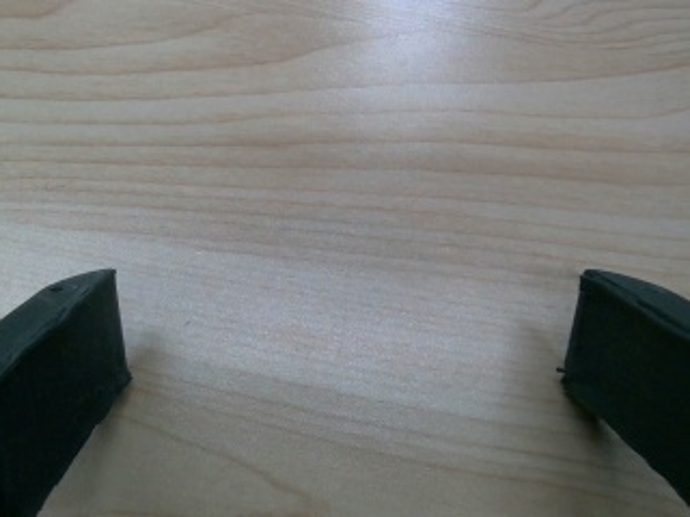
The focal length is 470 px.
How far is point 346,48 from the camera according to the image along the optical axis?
0.466ft

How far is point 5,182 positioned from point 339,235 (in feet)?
0.284

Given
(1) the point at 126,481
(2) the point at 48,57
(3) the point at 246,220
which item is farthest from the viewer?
(2) the point at 48,57

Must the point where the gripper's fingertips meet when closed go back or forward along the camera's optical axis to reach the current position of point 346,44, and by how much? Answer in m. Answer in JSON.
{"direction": "forward", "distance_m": 0.030}

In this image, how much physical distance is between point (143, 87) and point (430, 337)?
105 millimetres

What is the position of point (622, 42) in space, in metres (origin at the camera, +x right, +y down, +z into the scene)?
(0.084, -0.066, 0.150)

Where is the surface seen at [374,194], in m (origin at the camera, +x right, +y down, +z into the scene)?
(0.007, -0.016, 0.118)

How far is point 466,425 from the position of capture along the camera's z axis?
0.095 m

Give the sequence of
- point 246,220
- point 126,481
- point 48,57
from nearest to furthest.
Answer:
point 126,481, point 246,220, point 48,57

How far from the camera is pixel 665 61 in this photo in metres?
0.147

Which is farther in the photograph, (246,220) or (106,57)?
(106,57)

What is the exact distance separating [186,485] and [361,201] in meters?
0.073

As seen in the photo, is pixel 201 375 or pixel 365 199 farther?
pixel 365 199

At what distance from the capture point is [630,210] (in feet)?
0.398

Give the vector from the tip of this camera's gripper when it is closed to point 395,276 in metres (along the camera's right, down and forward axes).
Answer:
(0.012, -0.002, -0.004)

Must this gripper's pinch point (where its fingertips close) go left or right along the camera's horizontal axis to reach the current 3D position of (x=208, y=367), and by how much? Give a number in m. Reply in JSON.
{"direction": "left", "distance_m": 0.028}

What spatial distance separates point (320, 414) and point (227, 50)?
0.356 feet

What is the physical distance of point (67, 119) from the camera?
123mm

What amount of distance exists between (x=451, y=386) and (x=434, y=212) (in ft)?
0.138

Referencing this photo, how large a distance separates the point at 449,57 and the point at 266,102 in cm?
5.7

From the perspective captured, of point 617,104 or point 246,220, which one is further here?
point 617,104

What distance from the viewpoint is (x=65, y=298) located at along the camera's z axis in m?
0.068

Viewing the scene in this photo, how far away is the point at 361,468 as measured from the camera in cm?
9.0

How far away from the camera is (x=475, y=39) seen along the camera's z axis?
147mm

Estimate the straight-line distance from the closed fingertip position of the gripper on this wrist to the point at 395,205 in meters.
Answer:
0.024

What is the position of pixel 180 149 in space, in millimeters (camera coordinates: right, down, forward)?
(-44, -29, 121)

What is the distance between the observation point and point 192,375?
3.73 inches
